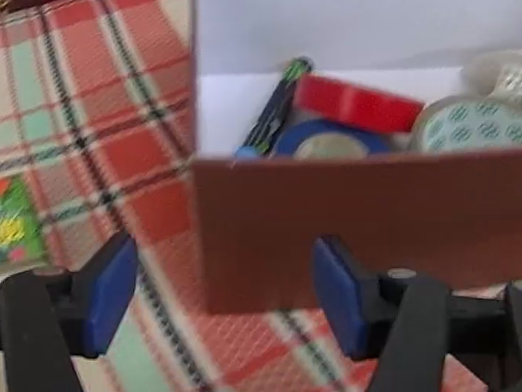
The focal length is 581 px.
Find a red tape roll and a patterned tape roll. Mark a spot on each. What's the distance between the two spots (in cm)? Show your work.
Red tape roll: pixel (357, 100), depth ≈ 28.7 cm
Patterned tape roll: pixel (482, 124), depth ≈ 28.5 cm
Gap in the image plane ≈ 7.0 cm
Depth gap = 28.7 - 28.5 = 0.2 cm
Distance = sqrt(gap in the image plane^2 + depth gap^2) = sqrt(7.0^2 + 0.2^2) = 7.0 cm
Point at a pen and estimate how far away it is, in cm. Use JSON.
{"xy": [280, 105], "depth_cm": 33.4}
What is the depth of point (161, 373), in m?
0.23
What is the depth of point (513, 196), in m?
0.20
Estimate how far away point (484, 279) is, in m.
0.24
